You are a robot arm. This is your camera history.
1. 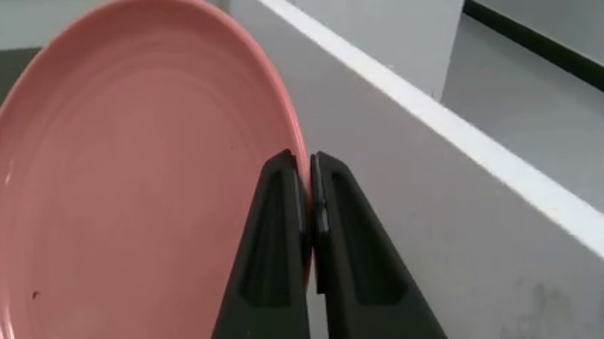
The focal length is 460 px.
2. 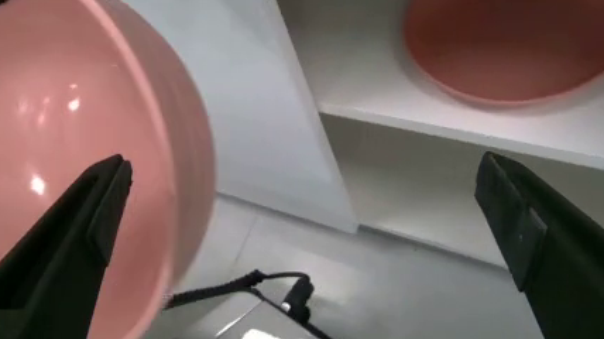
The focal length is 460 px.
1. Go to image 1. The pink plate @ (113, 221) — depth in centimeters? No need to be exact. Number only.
17
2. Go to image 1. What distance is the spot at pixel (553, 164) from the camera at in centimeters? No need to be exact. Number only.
140
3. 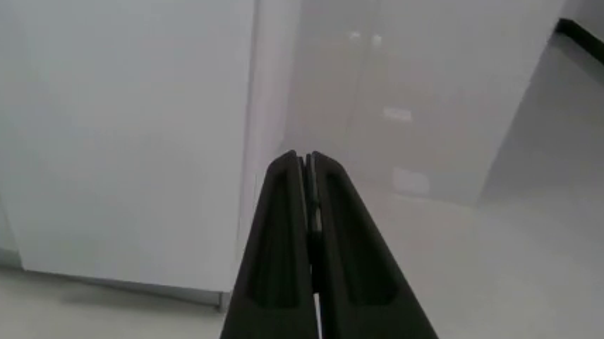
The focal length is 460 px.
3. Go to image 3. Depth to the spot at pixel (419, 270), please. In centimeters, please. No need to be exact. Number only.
103
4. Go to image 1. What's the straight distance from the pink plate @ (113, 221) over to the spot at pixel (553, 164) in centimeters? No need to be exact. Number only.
146
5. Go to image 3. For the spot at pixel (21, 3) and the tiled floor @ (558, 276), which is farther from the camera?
tiled floor @ (558, 276)
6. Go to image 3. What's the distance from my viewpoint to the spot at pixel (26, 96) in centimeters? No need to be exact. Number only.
65
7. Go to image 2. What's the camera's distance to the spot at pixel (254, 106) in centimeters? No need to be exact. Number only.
41
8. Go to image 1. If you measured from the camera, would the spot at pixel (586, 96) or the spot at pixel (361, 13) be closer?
spot at pixel (361, 13)
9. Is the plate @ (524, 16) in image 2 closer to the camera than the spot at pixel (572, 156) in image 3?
yep
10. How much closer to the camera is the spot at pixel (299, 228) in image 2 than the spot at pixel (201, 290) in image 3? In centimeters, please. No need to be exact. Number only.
12
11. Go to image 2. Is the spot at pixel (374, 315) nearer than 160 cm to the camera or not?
yep
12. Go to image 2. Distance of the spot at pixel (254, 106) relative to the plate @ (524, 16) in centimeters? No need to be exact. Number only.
22
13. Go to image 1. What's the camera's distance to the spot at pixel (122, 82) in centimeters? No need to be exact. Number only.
17
